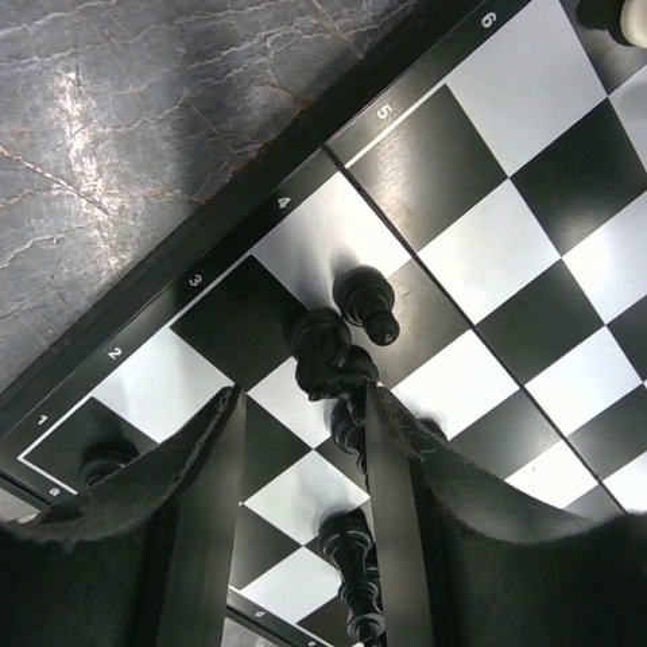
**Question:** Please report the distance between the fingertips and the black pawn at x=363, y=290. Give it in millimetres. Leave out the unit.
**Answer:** 33

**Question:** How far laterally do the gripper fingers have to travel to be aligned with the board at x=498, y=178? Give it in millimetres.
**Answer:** right: 52

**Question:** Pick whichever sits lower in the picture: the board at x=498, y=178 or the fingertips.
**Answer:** the fingertips

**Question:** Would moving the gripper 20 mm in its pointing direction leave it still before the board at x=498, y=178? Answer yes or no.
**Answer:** yes

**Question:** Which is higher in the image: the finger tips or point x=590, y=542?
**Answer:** the finger tips

